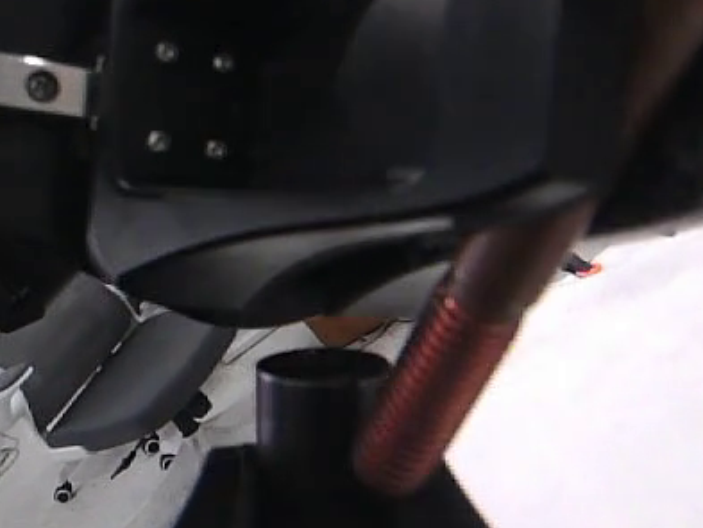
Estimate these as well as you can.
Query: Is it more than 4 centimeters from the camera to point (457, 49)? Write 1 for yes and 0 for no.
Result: 1
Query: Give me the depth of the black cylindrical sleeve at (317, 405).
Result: Approx. 10.1 centimeters
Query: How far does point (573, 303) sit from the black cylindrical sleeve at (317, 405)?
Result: Approx. 67.8 centimeters
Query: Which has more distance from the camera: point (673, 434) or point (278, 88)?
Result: Point (673, 434)
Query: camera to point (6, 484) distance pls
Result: Approx. 335.2 centimeters
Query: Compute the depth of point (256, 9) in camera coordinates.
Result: Approx. 10.7 centimeters
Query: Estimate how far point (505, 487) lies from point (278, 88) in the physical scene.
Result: Approx. 54.6 centimeters
